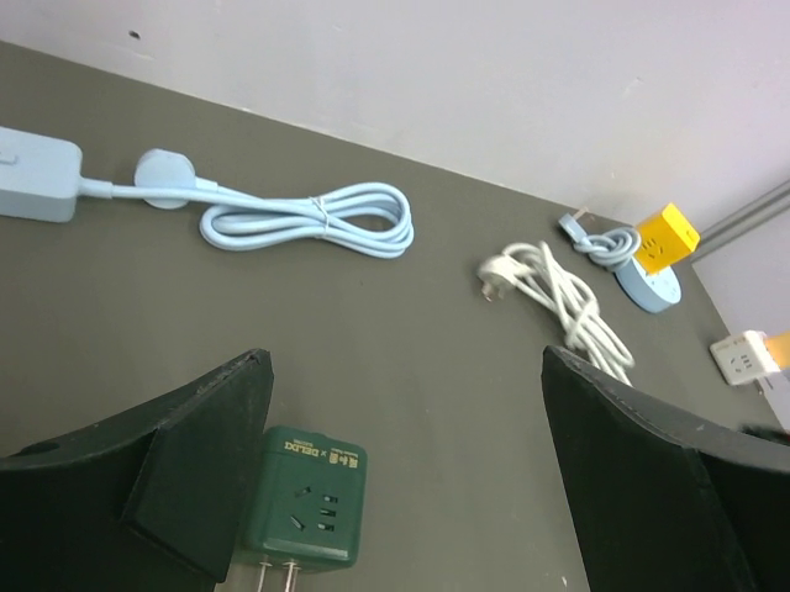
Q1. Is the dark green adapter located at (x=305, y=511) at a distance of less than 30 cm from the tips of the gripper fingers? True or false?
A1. true

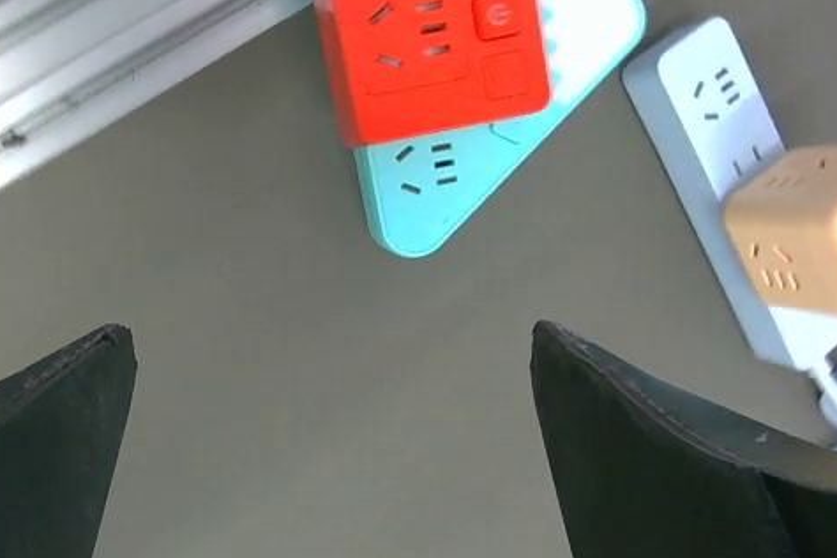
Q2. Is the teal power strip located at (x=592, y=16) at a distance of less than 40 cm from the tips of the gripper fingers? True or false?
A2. true

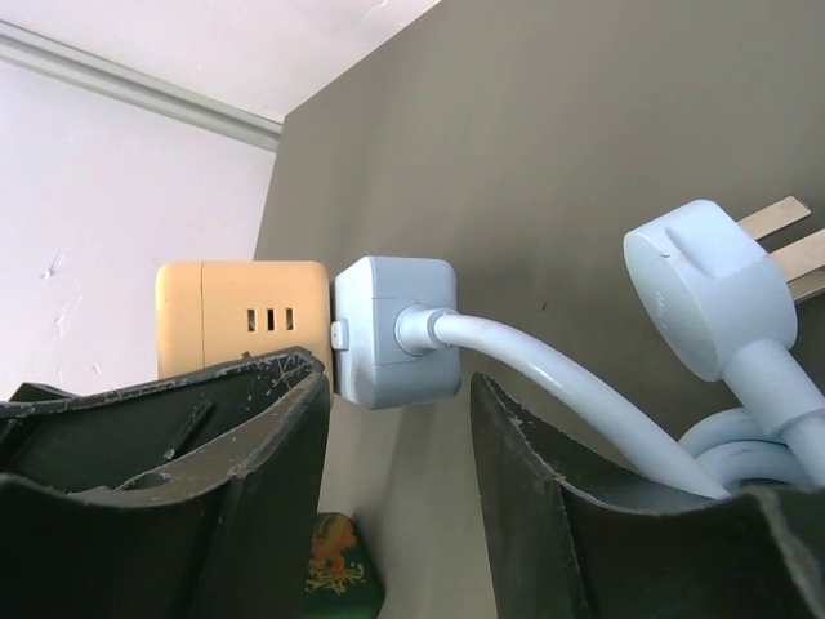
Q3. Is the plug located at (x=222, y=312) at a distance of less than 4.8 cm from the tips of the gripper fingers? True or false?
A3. false

